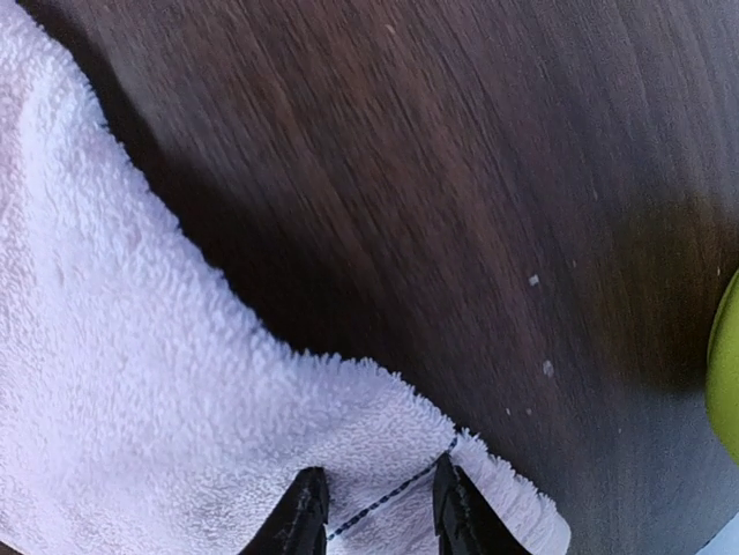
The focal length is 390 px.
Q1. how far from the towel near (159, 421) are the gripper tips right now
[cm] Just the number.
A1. 5.7

